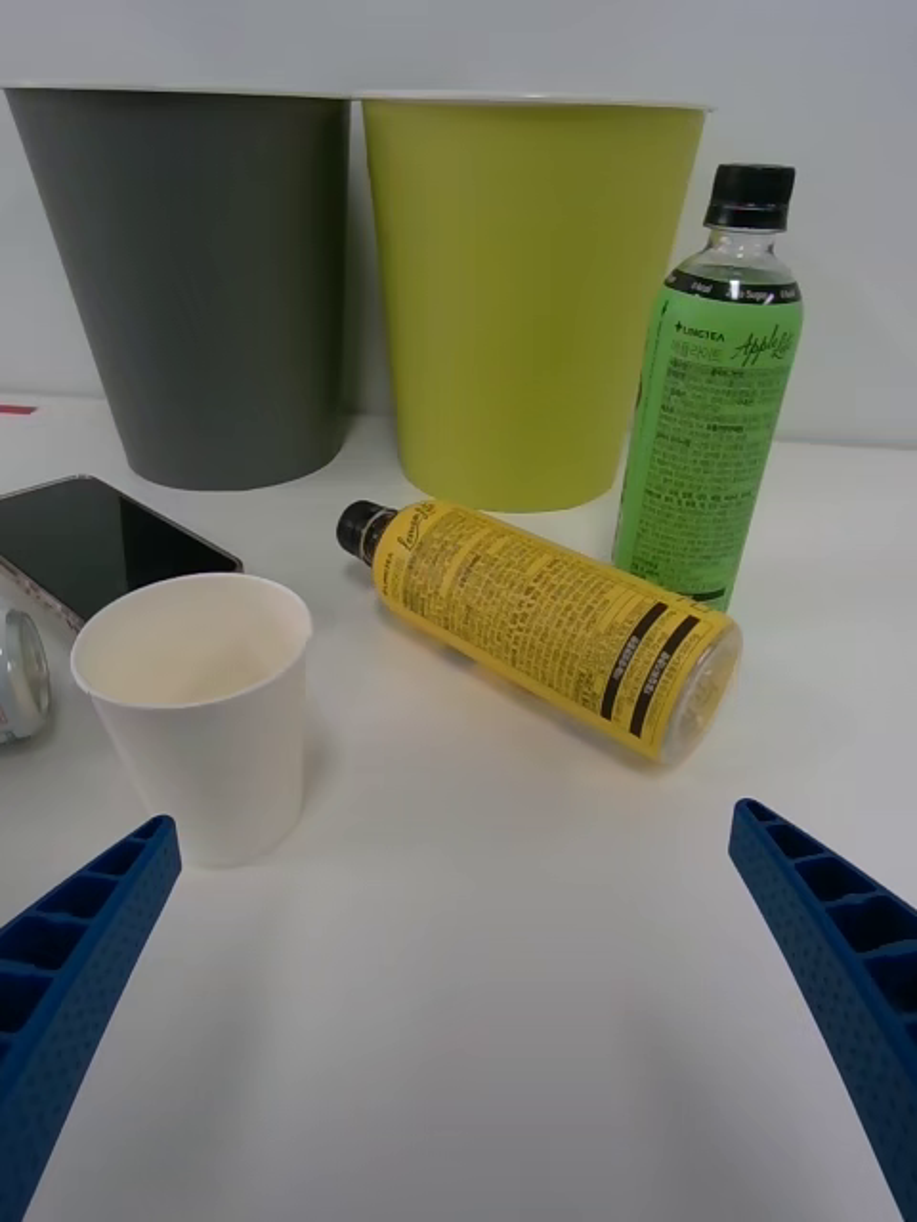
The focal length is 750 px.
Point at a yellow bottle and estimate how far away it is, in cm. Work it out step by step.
Position in the image: (545, 621)
Edge pixels: (501, 678), (557, 546)
Size in pixels = sqrt((557 - 501)^2 + (678 - 546)^2) = 143 px
Physical size: about 6.2 cm
Distance from the camera = focal length * physical size / size in pixels = 750 * 6.2 / 143 = 32.5 cm
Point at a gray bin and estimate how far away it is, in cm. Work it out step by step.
Position in the image: (201, 289)
Edge pixels: (176, 93), (179, 488)
Size in pixels = sqrt((179 - 176)^2 + (488 - 93)^2) = 395 px
Physical size: about 23.1 cm
Distance from the camera = focal length * physical size / size in pixels = 750 * 23.1 / 395 = 43.9 cm
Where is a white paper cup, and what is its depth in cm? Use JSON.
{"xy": [201, 716], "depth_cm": 21.0}
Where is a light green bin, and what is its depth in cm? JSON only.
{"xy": [518, 296], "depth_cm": 41.0}
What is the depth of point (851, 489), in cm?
54.6
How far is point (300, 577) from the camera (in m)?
0.422
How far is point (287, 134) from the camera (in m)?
0.398
